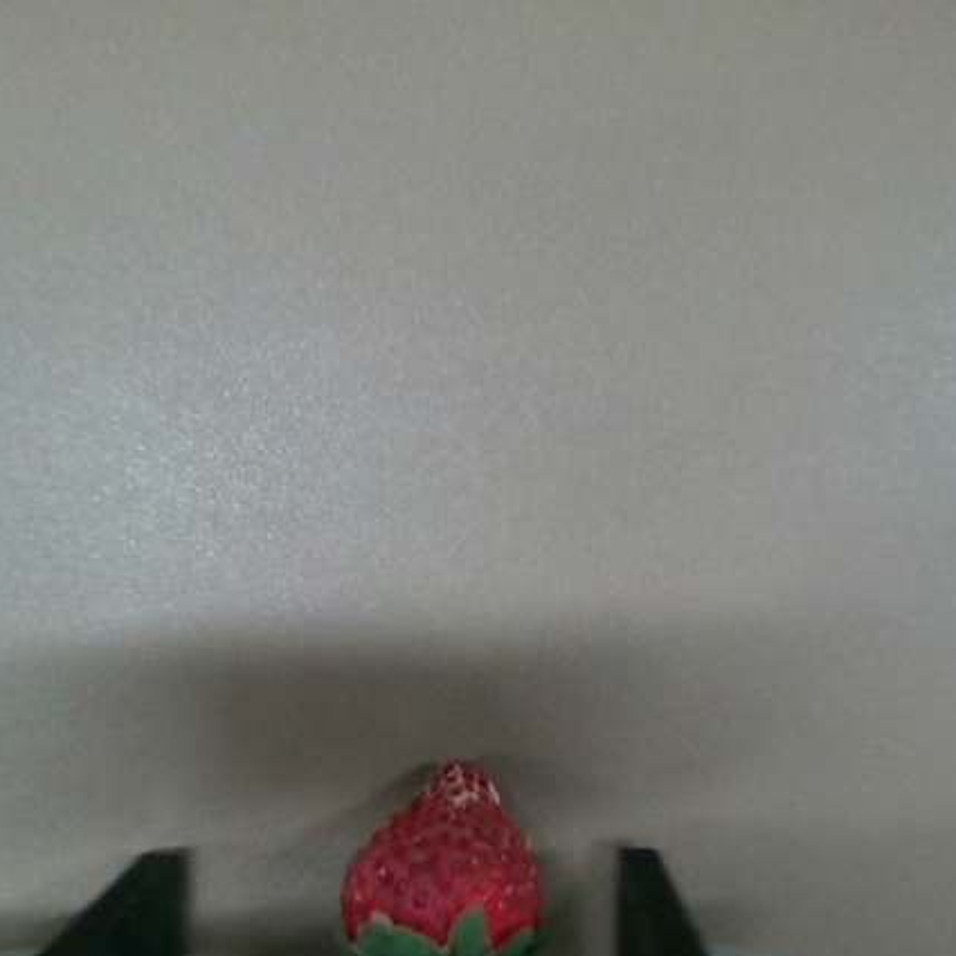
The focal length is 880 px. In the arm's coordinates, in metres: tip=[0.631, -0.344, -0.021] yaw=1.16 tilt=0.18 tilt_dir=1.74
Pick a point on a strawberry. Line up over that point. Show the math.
Strawberry: at (439, 889)
Going straight down, the gripper lands at: (399, 879)
Gap right in the picture: about 0.003 m
Gap up in the picture: about 0.012 m
Picture right, in the arm's axes = (cos(yaw), sin(yaw)) = (cos(1.16), sin(1.16)) = (0.399, 0.917)
Picture up, in the arm's axes = (-sin(yaw), cos(yaw)) = (-0.917, 0.399)
Move = gap right * picture right + gap up * picture up = 0.003 * (0.399, 0.917) + 0.012 * (-0.917, 0.399) = (-0.010, 0.008) m
Goal = tip + move = (0.631, -0.344) + (-0.010, 0.008) = (0.621, -0.336) m
Length of the move = sqrt((-0.010)^2 + 0.008^2) = 0.013 m
Lined up before the move (within 0.02 m)? 0.013 < 0.02, so yes
